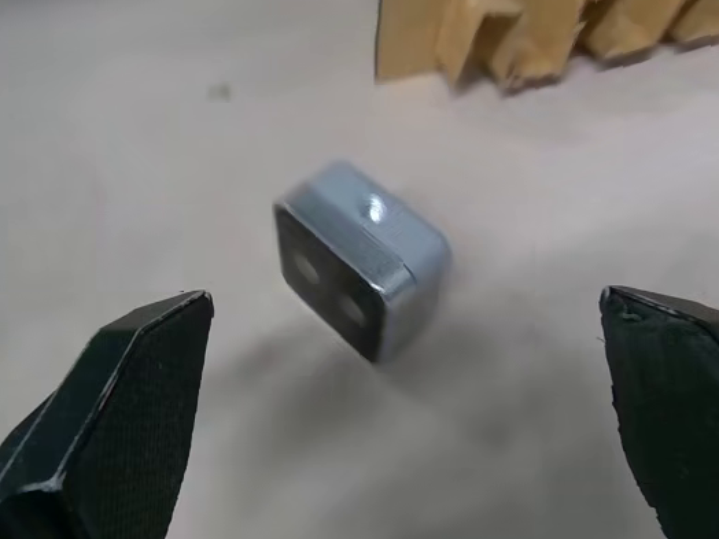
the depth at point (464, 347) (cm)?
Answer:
Approximately 15.7 centimetres
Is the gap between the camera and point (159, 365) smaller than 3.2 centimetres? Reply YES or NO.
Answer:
NO
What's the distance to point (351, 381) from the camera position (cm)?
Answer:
Approximately 15.1 centimetres
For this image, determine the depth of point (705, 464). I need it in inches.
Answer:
Approximately 2.7 inches
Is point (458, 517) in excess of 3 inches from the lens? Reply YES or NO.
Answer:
YES
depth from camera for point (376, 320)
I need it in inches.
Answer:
Approximately 5.4 inches
